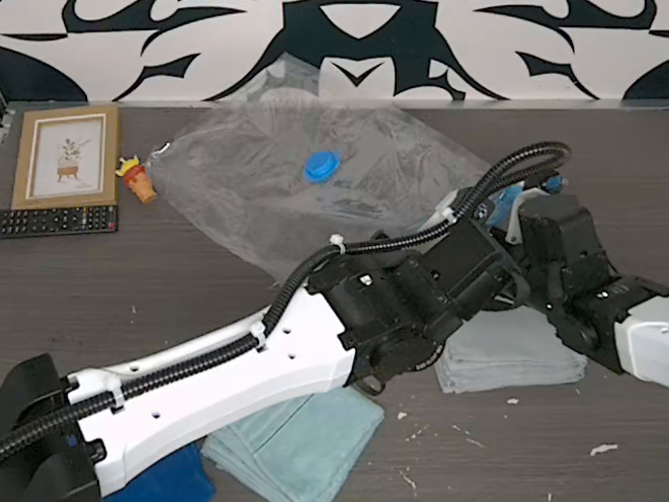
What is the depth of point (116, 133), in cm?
117.5
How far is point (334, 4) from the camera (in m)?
1.128
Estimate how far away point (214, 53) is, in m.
1.189
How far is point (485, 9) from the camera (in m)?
1.139
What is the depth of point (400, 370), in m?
0.567
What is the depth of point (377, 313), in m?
0.529
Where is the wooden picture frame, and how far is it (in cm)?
(68, 156), 114.5 cm
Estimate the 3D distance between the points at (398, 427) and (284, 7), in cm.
60.9
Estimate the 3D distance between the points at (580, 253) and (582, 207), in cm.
4.1
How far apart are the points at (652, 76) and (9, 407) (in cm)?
109.7
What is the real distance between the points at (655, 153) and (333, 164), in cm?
55.3
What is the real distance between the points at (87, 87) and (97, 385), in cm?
87.4
